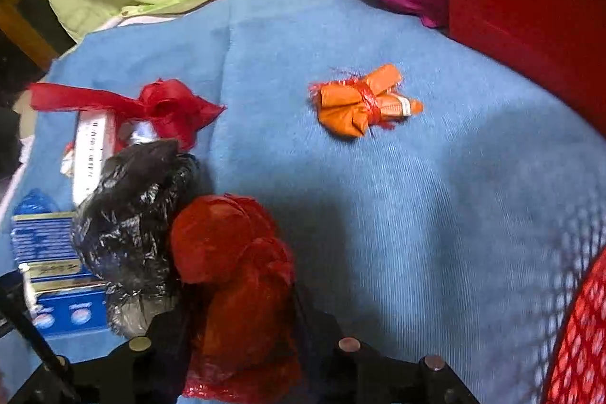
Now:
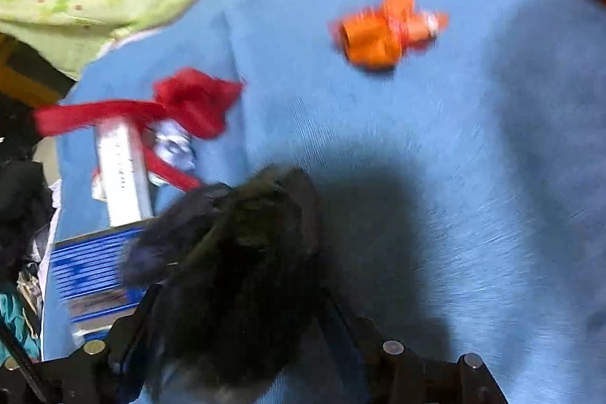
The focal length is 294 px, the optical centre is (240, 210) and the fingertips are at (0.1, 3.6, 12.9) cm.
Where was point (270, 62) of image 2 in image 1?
[251, 95]
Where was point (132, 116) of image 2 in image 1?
[115, 110]
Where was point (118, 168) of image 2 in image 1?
[89, 153]
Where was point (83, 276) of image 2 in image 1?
[43, 246]
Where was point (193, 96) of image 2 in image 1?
[173, 109]
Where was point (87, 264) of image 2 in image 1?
[49, 237]
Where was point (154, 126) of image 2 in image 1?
[133, 122]
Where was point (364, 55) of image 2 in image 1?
[333, 120]
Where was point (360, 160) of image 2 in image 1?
[297, 212]
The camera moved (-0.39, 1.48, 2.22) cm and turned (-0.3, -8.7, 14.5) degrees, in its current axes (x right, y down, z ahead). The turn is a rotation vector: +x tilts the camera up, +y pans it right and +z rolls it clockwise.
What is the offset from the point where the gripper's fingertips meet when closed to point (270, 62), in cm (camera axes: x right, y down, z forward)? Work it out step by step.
Match in image 1: (251, 95)
Lens distortion: too large to triangulate
Estimated depth ≈ 21.2 cm
Right of the camera ≈ 2.4 cm
Down from the camera ≈ -11.8 cm
From the fingertips = (right, down, depth) - fingertips = (2.4, -11.8, 21.2) - (0.1, 3.6, 12.9) = (2.3, -15.4, 8.3) cm
If I closed now, would that point be between the fingertips? no
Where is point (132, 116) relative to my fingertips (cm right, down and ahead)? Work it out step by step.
Match in image 1: (115, 110)
Lens distortion: too large to triangulate
Estimated depth ≈ 22.2 cm
Right of the camera ≈ -8.9 cm
Down from the camera ≈ -7.8 cm
From the fingertips = (right, down, depth) - fingertips = (-8.9, -7.8, 22.2) - (0.1, 3.6, 12.9) = (-9.0, -11.4, 9.3) cm
If I closed now, would that point be between the fingertips? no
